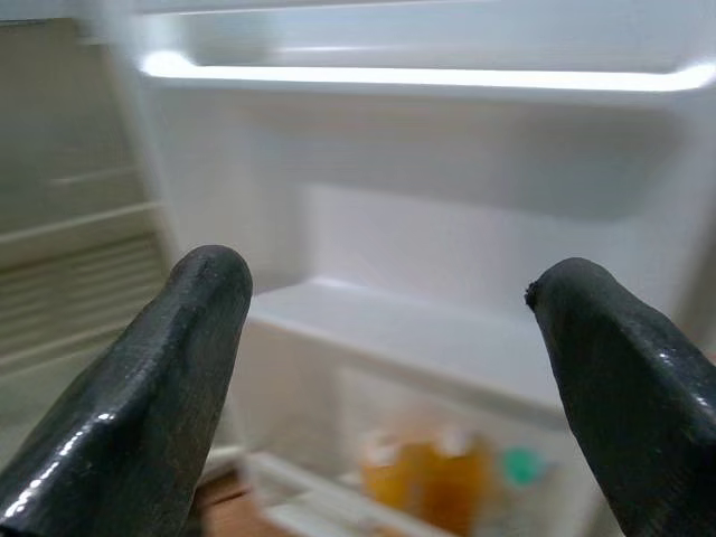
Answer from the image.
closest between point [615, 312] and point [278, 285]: Point [615, 312].
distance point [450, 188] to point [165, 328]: 262 mm.
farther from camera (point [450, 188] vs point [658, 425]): Point [450, 188].
